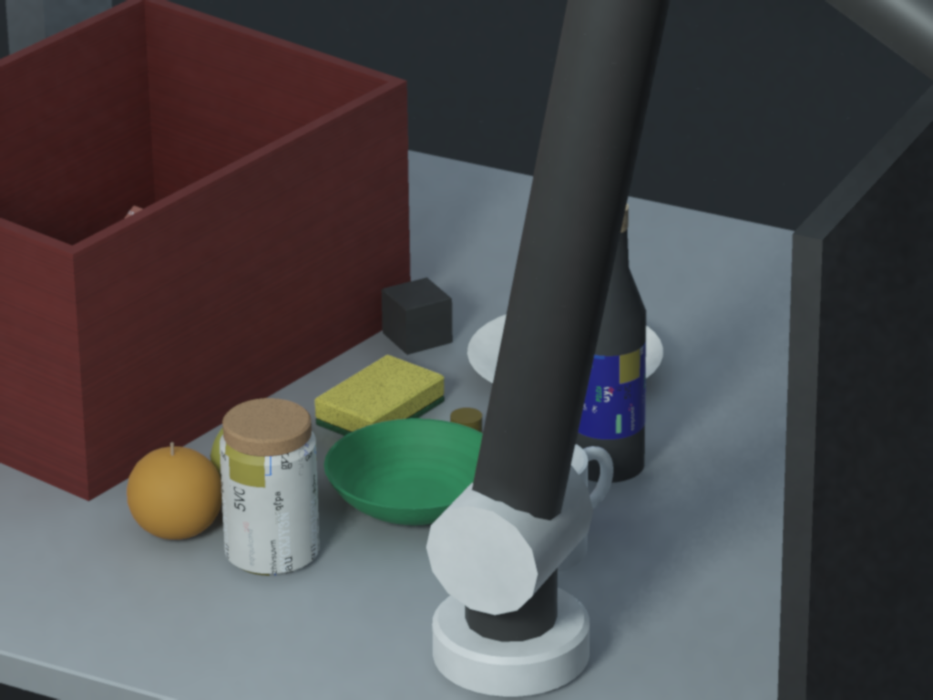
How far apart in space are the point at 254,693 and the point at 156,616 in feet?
0.43

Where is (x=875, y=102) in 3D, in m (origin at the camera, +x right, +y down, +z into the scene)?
(0.541, -0.327, 5.227)

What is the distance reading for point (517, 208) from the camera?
11.728 feet

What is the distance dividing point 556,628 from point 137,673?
0.31 meters

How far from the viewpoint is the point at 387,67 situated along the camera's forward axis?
534.1 cm

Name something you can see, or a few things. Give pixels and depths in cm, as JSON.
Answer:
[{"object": "bowl", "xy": [404, 468], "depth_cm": 315.4}, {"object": "jar", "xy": [269, 487], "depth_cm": 298.2}]

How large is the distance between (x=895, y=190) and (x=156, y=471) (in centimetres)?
74.0

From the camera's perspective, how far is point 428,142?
513.4 cm

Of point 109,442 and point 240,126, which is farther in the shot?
point 240,126

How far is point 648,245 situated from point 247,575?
2.097 ft

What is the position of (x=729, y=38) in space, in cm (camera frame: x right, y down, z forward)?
(36.0, -42.6, 541.3)

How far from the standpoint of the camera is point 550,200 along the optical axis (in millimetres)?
2686

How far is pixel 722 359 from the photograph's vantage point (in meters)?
3.32

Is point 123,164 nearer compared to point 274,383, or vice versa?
point 274,383

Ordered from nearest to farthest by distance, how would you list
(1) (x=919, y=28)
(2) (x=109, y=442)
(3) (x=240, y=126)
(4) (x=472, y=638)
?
(1) (x=919, y=28) → (4) (x=472, y=638) → (2) (x=109, y=442) → (3) (x=240, y=126)

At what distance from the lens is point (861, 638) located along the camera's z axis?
268.5cm

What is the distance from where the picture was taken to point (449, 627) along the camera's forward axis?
2.90 metres

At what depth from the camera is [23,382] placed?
3.12 metres
